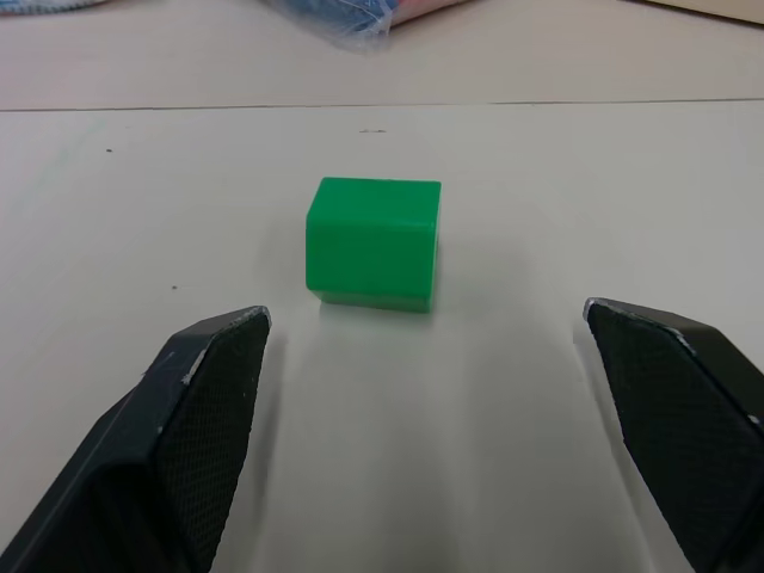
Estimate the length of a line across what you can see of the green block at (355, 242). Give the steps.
Real span ≈ 2.9 cm
Edges: (307, 239), (435, 247)
Apparent span = √((435 - 307)² + (247 - 239)²) = 128 px
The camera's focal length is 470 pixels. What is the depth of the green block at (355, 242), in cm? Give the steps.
Depth = focal length · real span / apparent span = 470 · 2.9 / 128 = 10.6 cm
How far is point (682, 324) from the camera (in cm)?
7.3
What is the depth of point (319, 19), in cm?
25.2
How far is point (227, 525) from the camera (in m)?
0.087
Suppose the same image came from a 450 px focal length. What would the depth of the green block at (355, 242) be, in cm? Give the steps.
Depth = focal length · real span / apparent span = 450 · 2.9 / 128 = 10.2 cm
